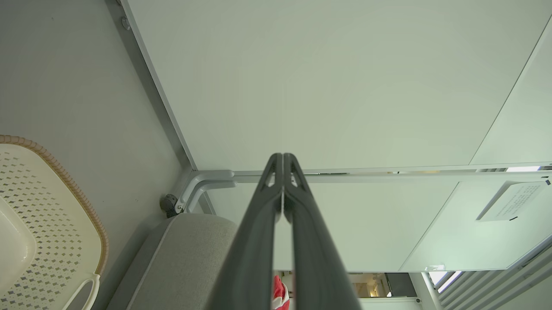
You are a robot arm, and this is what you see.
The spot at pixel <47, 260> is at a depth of 14.2 in.
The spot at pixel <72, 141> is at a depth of 18.3 in.
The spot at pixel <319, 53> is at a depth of 23.5 in.
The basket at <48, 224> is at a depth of 14.4 in.
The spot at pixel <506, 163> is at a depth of 31.8 in.
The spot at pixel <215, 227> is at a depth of 25.7 in.
